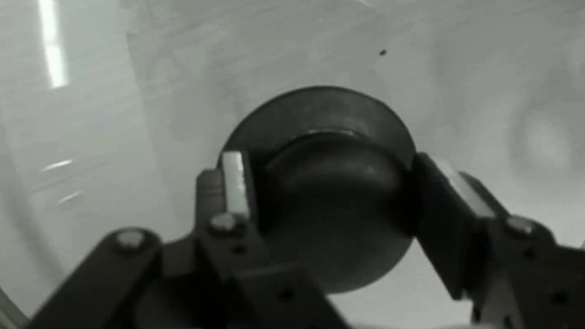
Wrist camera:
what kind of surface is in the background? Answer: it's a pale grey, glossy surface with some light reflecting off it.
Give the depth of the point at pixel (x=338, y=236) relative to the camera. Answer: approximately 161 mm
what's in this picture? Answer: a robot gripper's two dark jaws are closed around a dark, rounded object above a pale, shiny surface.
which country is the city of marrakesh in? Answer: morocco
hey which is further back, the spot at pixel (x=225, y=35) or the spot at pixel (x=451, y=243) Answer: the spot at pixel (x=225, y=35)
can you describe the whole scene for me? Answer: the view looks past two dark gripper jaws with metal screws, which are on either side of a dark round object with a rim. behind it is a smooth, light grey surface with bright reflections and a small dark speck. the whole image looks nearly black and white and a bit blurry.
